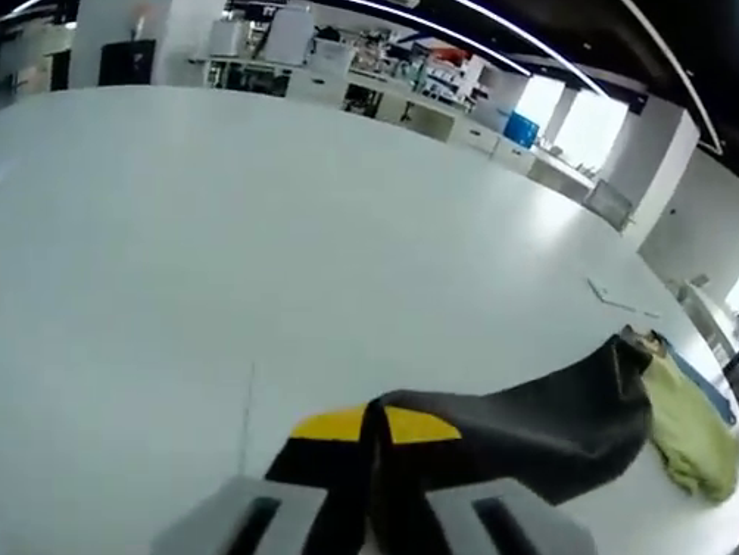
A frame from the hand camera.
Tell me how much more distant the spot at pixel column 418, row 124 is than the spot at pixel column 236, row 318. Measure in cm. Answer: roughly 229.9 centimetres
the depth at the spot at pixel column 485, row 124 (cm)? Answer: roughly 248.7 centimetres
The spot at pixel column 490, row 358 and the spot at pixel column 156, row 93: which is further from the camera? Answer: the spot at pixel column 156, row 93
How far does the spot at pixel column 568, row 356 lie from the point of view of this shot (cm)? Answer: roughly 24.8 centimetres
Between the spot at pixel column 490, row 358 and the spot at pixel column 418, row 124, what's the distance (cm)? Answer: roughly 269.4 centimetres
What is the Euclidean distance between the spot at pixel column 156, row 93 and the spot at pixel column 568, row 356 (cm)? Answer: roughly 97.9 centimetres
